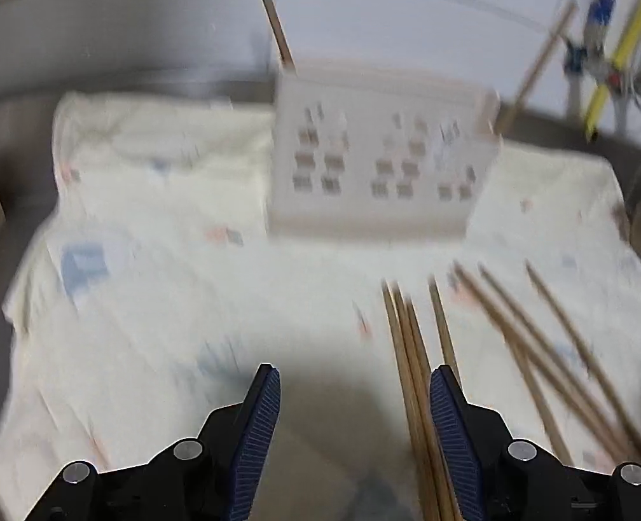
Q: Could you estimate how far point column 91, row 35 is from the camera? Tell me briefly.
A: About 11.4 in from the camera.
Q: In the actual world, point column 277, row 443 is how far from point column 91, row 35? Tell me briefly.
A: Best guess: 15.3 in.
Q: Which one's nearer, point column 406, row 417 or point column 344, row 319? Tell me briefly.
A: Point column 406, row 417 is nearer the lens.
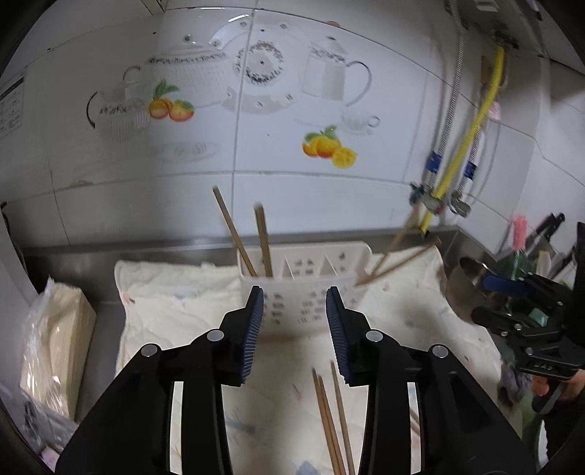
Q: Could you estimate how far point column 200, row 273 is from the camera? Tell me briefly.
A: About 12.8 in from the camera.
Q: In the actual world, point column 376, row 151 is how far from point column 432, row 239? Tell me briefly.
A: Best guess: 12.8 in.
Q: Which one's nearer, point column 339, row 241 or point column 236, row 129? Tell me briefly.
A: Point column 236, row 129 is nearer the lens.
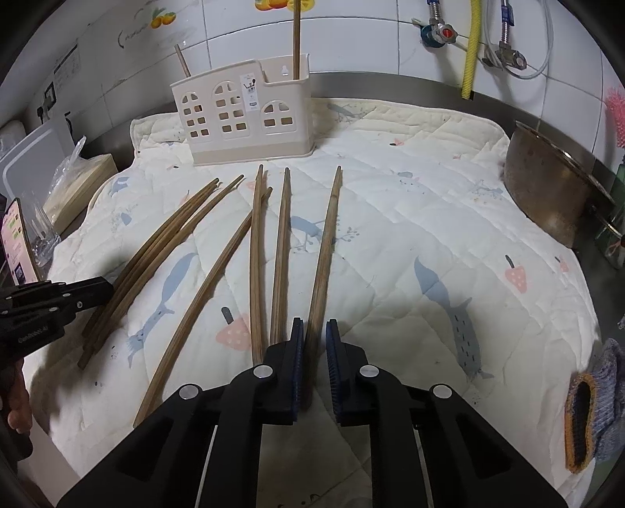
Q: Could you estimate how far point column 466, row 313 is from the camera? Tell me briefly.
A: About 5.0 in from the camera.
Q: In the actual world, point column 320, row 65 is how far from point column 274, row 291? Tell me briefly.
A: Best guess: 15.1 in.
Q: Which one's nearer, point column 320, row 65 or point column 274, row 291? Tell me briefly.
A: Point column 274, row 291 is nearer the lens.
